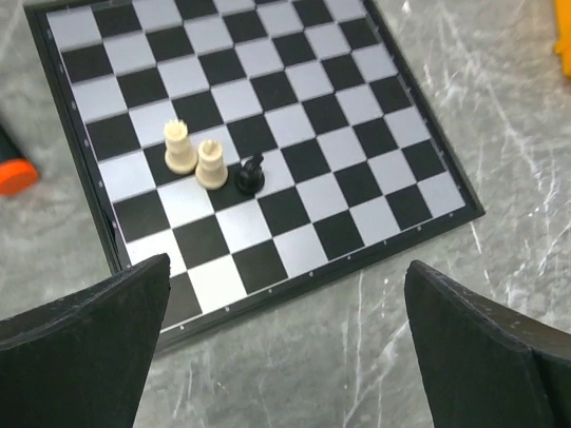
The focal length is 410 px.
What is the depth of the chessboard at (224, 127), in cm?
37.5
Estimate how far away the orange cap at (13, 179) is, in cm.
32.3
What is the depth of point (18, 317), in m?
0.090
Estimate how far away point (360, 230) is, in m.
0.353
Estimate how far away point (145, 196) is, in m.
0.325
